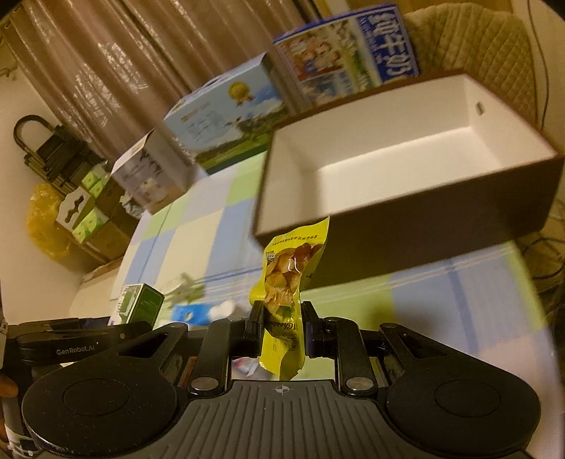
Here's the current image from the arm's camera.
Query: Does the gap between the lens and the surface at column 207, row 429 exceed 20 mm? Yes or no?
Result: yes
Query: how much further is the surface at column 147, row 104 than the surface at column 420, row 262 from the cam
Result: ~1085 mm
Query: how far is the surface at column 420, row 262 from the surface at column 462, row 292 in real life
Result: ~61 mm
